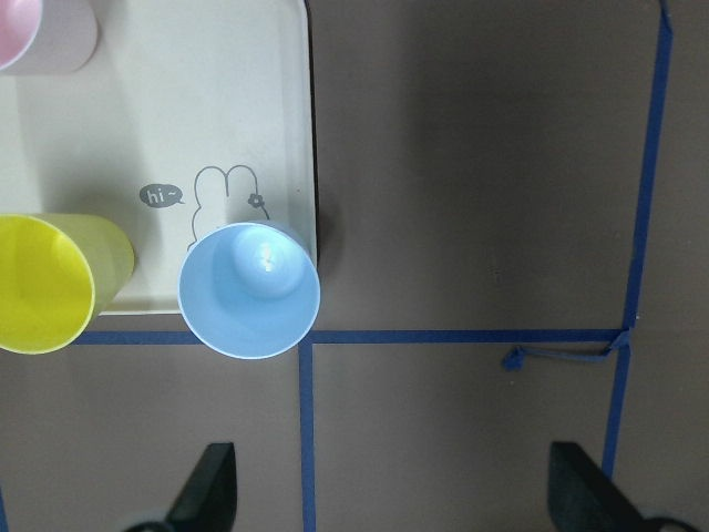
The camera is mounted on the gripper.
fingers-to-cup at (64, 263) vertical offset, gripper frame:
4.1 centimeters up
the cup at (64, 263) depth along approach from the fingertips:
17.5 centimeters
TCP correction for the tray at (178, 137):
13.0 centimeters left / 12.2 centimeters up
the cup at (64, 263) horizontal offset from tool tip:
20.3 centimeters left
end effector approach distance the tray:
18.8 centimeters
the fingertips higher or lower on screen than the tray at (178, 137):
lower
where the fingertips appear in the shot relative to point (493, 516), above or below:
above
